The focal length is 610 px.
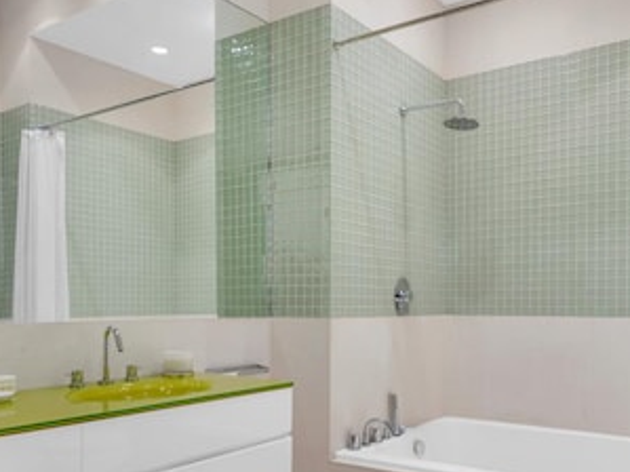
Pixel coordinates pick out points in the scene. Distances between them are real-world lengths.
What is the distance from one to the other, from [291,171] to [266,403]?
1.11m

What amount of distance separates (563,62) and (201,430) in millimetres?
2390

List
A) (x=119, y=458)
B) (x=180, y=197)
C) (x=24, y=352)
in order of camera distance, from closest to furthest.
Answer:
(x=119, y=458), (x=24, y=352), (x=180, y=197)

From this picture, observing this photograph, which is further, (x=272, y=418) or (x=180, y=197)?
(x=180, y=197)

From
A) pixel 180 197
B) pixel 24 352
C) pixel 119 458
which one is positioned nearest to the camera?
pixel 119 458

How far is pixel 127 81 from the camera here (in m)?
2.33

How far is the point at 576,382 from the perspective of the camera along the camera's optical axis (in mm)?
2740

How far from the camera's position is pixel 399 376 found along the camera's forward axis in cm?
287

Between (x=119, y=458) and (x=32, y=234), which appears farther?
(x=32, y=234)

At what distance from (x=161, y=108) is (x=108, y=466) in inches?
53.9

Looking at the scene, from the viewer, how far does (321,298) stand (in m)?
2.57

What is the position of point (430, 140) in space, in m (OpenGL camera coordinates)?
(0.62, 0.49, -3.25)

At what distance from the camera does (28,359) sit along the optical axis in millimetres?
1942

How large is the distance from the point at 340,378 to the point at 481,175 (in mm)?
1367

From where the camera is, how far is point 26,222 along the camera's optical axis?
2.00m

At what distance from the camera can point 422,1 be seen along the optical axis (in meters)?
3.29

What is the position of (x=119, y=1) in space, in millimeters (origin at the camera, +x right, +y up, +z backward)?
(-652, 790, -2311)

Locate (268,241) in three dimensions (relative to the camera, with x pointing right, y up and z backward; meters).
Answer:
(-0.19, -0.03, -2.76)

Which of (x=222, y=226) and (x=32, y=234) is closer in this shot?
(x=32, y=234)

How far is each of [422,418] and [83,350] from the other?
1687 mm

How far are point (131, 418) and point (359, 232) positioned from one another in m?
1.40

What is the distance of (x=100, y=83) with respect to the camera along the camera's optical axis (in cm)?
224

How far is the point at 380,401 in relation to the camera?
8.91ft
